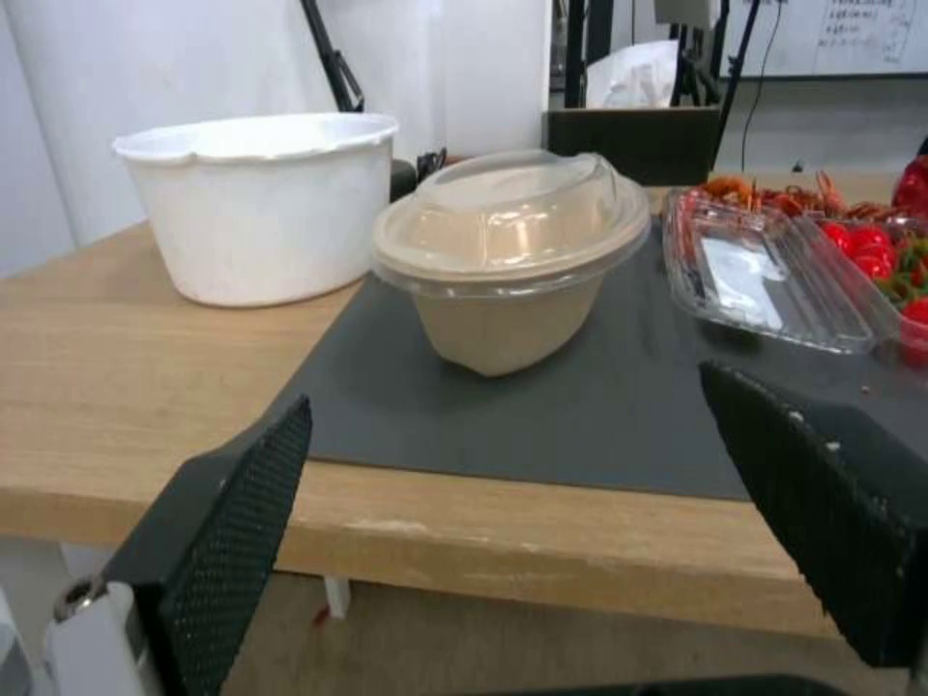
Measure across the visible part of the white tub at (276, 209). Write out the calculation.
Real size ~ 18.2 cm
Endpoints: (149, 221), (387, 200)
Size in the image = sqrt((387 - 149)**2 + (221 - 200)**2) = 239 px
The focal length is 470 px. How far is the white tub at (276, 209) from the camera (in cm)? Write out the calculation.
Distance from the camera = focal length * real size / size in the image = 470 * 18.2 / 239 = 35.8 cm
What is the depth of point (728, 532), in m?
0.18
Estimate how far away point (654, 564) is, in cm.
17.4
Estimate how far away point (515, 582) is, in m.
0.19
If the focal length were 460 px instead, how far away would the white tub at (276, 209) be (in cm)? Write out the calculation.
Distance from the camera = focal length * real size / size in the image = 460 * 18.2 / 239 = 35.0 cm
